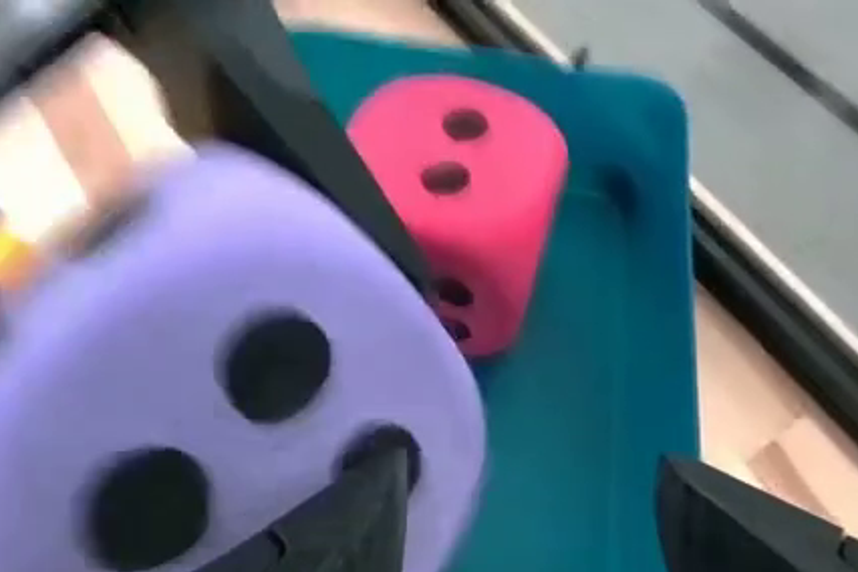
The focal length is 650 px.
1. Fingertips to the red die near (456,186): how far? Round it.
The separation between the fingertips and the red die near (456,186) measures 15 centimetres.
